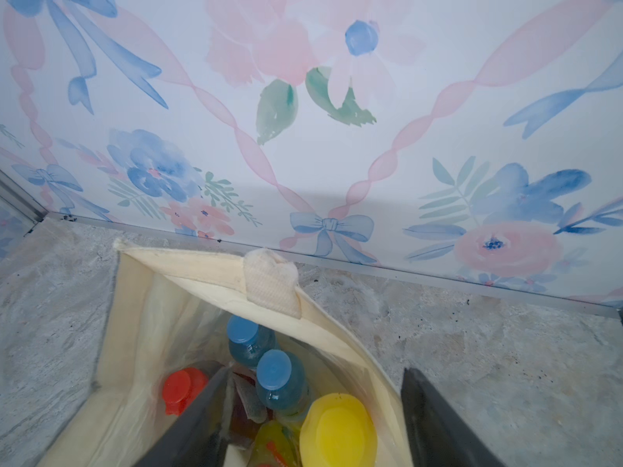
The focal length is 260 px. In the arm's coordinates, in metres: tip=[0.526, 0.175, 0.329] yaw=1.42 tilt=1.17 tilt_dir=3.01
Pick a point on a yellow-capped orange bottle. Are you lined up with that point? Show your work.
Yellow-capped orange bottle: at (338, 428)
Spot straight below the gripper: (328, 418)
Offset right in the picture ≈ 0.006 m
Offset up in the picture ≈ -0.005 m
Picture right, in the arm's axes = (cos(yaw), sin(yaw)) = (cos(1.42), sin(1.42)) = (0.150, 0.989)
Picture up, in the arm's axes = (-sin(yaw), cos(yaw)) = (-0.989, 0.150)
Move = offset right * picture right + offset up * picture up = 0.006 * (0.150, 0.989) + (-0.005) * (-0.989, 0.150) = (0.006, 0.005) m
Target = tip + move = (0.526, 0.175) + (0.006, 0.005) = (0.532, 0.180) m
Distance to move = sqrt(0.006^2 + 0.005^2) = 0.008 m
Lined up (within 0.02 m)? 0.008 < 0.02, so yes
